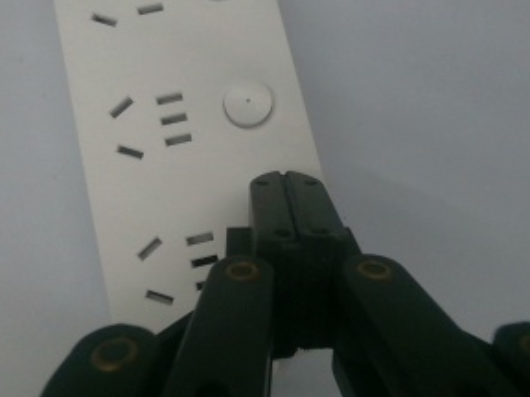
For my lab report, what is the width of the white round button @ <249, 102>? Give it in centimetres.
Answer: About 1.4 centimetres
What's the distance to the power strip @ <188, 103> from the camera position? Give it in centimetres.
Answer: About 11.7 centimetres
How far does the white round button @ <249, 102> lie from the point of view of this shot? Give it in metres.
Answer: About 0.117 metres
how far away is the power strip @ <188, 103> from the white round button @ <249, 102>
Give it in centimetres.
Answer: About 1.8 centimetres
